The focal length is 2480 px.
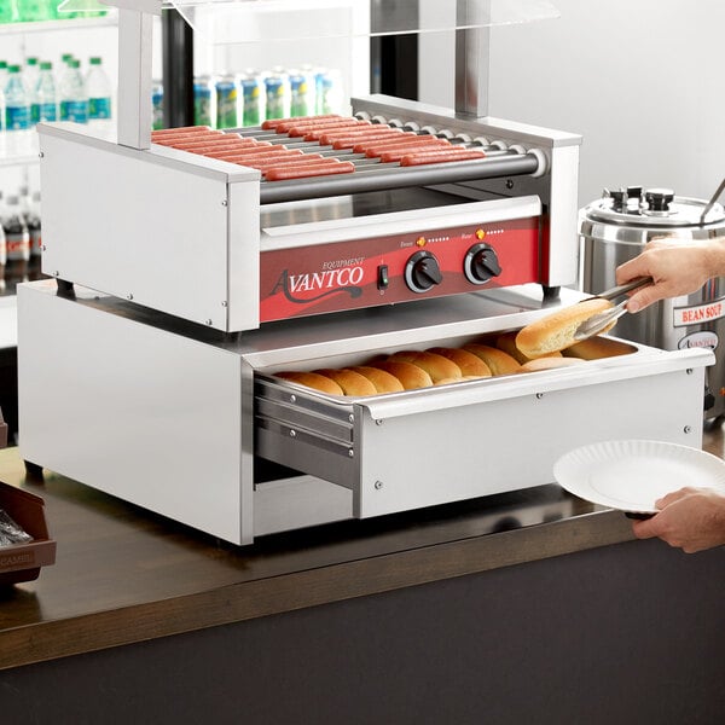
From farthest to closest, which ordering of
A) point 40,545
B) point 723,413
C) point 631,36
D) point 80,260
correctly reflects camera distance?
point 631,36 > point 723,413 > point 80,260 > point 40,545

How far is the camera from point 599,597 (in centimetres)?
349

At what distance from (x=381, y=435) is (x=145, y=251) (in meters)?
0.47

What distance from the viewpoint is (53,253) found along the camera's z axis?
3513mm

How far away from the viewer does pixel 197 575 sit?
120 inches

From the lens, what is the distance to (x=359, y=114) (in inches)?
161

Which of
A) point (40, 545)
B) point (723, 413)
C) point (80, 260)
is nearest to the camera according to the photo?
point (40, 545)

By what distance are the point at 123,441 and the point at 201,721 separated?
483 mm

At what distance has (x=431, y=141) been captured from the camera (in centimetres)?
366

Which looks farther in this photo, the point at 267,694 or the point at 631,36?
the point at 631,36

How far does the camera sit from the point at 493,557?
10.7ft

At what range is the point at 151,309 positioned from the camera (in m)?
3.44

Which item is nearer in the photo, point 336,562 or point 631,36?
point 336,562

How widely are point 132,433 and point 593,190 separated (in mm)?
3557

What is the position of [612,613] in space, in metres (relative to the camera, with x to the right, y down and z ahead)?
(0.35, 0.36, 3.51)

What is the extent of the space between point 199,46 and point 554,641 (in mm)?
4007

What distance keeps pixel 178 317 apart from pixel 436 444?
1.43 feet

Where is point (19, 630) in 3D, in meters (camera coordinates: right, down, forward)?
(-0.39, 0.30, 2.79)

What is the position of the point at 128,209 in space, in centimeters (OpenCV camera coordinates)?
(-31, -20, 328)

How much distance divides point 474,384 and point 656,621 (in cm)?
61

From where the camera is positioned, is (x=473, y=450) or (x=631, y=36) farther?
(x=631, y=36)

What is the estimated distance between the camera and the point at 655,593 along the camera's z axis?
3574mm

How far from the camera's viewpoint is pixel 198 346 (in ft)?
10.4
